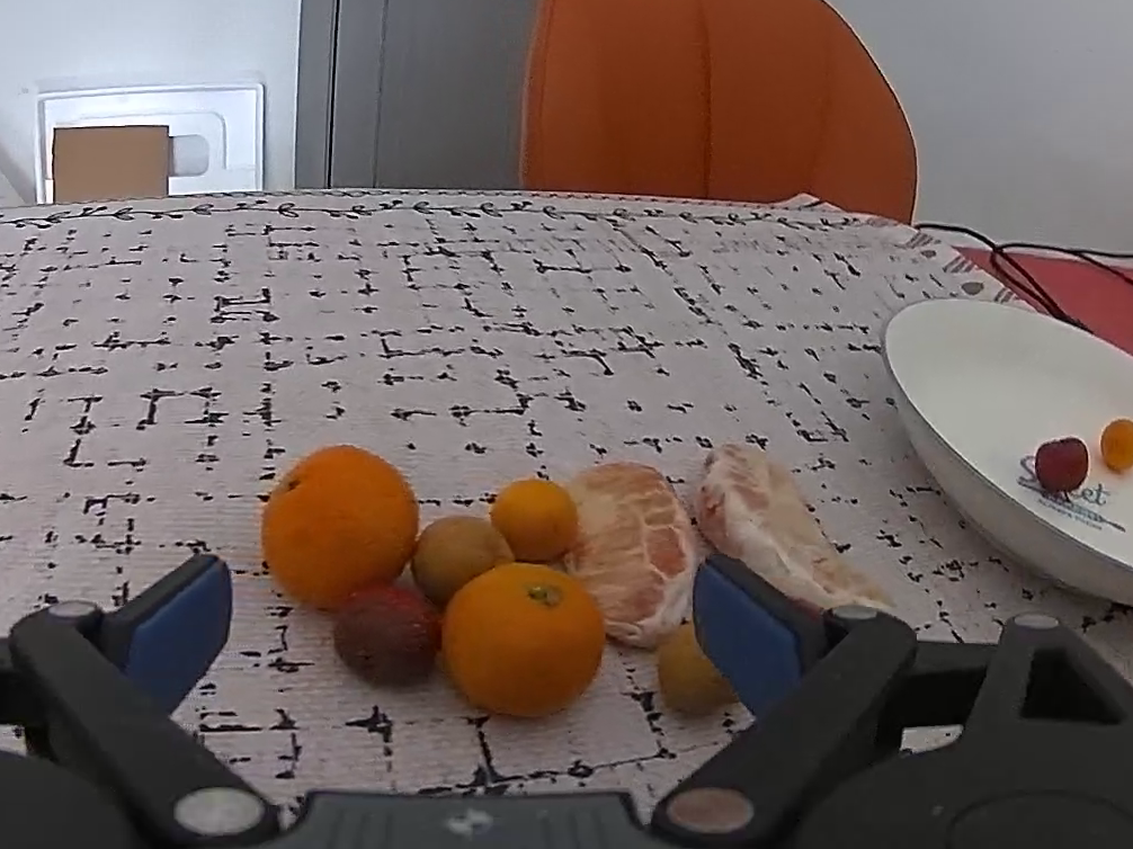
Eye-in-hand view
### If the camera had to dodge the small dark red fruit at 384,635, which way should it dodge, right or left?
right

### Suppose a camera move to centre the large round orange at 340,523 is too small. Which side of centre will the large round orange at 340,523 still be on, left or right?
left

